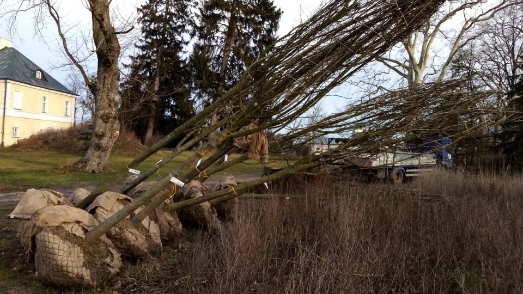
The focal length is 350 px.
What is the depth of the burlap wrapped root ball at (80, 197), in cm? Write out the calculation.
Edge pixels: (71, 203), (87, 189)
Real size ≈ 30.6 cm
Apparent size = √((87 - 71)² + (203 - 189)²) = 21 px
Depth = focal length · real size / apparent size = 350 · 30.6 / 21 = 510.0 cm
